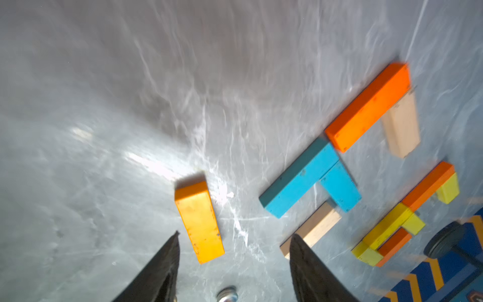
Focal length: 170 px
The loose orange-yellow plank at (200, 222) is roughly 2.7 centimetres across.
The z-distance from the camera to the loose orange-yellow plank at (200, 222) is 15.6 centimetres.
